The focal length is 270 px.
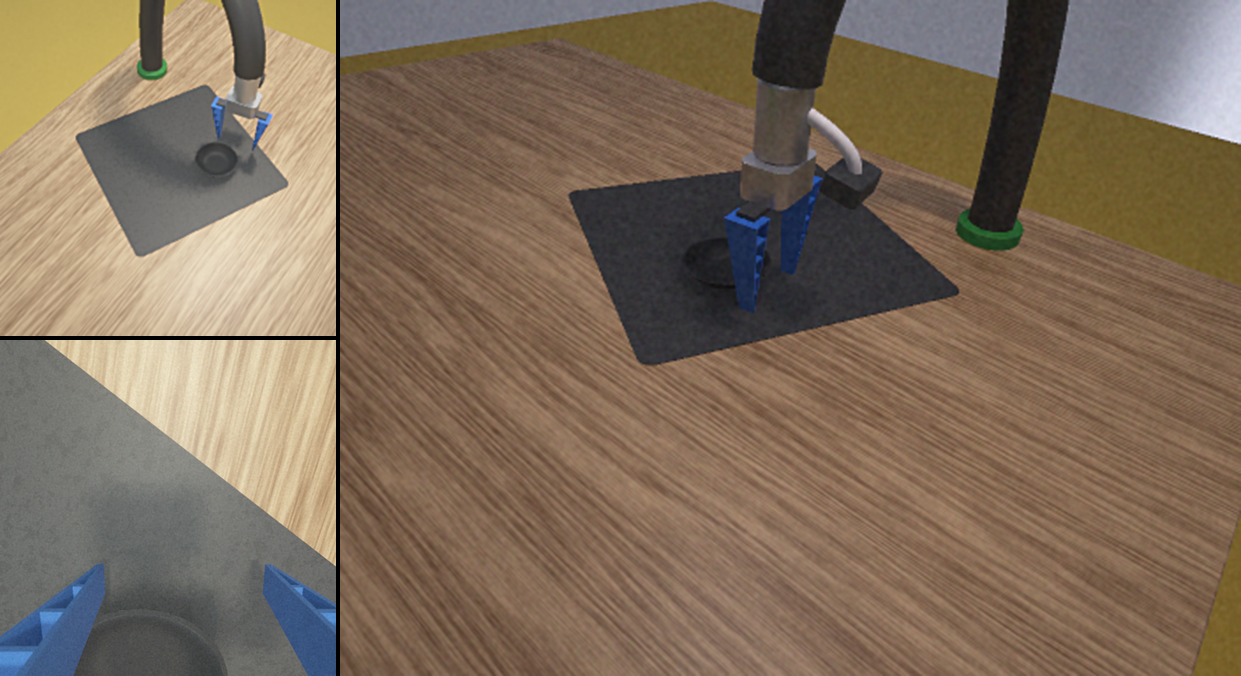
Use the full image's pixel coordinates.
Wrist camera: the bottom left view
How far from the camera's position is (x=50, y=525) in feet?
0.541

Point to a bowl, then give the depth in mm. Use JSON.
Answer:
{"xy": [148, 647], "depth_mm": 181}

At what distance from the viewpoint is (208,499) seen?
16.1 cm

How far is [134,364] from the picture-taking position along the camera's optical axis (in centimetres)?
14.4

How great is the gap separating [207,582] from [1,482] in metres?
0.138

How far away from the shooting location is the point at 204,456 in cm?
15.6

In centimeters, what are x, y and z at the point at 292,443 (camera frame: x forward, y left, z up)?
(15.4, -7.1, 3.7)

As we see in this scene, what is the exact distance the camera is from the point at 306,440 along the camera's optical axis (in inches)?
6.03

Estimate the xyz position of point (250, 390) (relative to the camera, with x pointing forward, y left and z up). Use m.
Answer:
(0.147, -0.045, 0.064)

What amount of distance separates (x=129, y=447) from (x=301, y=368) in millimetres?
102

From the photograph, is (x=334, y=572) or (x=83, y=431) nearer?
(x=83, y=431)

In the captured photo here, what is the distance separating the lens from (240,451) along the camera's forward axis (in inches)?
6.09

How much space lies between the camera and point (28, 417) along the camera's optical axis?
150 mm

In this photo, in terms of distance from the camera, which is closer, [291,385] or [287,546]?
[291,385]

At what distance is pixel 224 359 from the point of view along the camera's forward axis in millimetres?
143

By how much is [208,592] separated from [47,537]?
107 millimetres

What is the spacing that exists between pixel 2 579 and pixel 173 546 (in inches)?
4.38
